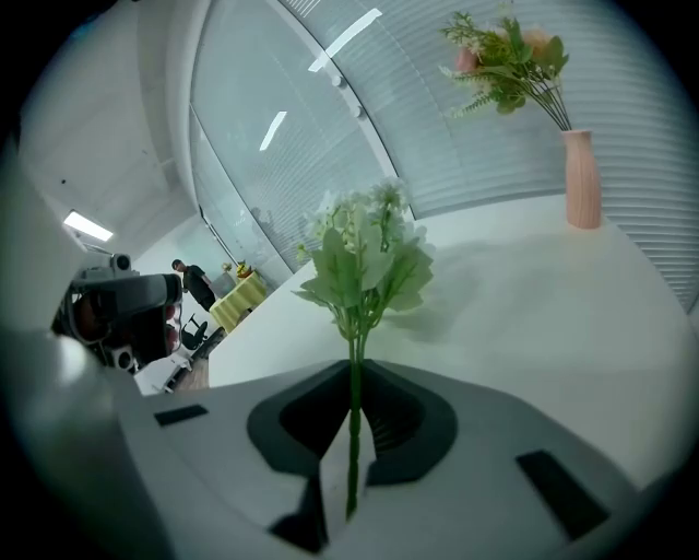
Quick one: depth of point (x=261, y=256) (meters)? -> about 1.430m
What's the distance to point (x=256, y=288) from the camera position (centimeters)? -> about 181.4cm
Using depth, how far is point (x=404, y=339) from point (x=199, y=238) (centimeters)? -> about 391.4cm
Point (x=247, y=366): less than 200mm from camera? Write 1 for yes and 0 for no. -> 0
